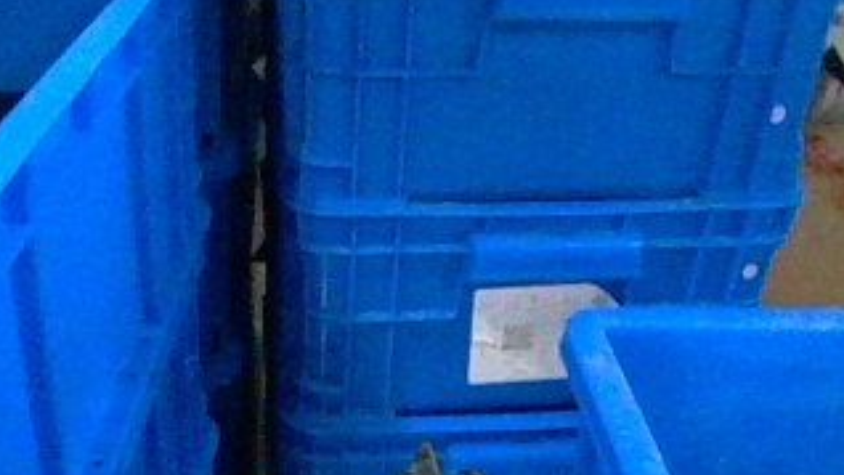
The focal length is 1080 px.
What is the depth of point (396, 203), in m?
0.618
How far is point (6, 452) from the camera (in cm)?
30.6
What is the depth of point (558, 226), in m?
0.633
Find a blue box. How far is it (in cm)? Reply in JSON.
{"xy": [455, 62], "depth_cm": 58.2}
